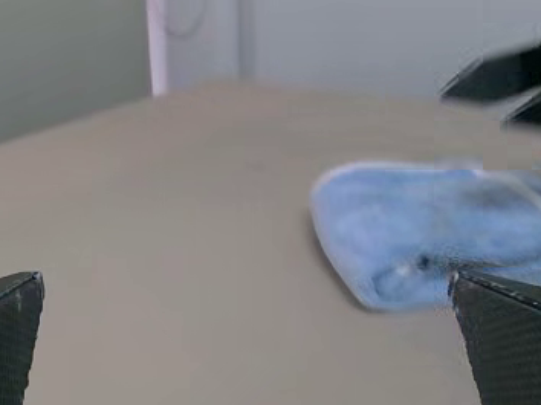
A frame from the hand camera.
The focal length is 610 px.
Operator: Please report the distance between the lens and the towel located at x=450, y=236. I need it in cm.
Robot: 38.3 cm
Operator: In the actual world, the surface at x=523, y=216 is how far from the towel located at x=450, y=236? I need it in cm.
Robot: 5.5 cm
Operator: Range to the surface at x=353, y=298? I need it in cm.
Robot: 34.6 cm
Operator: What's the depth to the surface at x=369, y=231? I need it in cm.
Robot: 38.0 cm
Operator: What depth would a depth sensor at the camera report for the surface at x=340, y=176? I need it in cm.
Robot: 43.9 cm
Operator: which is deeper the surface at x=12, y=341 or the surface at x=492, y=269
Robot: the surface at x=492, y=269
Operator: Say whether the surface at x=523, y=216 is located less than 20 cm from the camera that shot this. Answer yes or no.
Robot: no
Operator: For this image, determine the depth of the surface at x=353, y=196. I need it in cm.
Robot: 41.3 cm
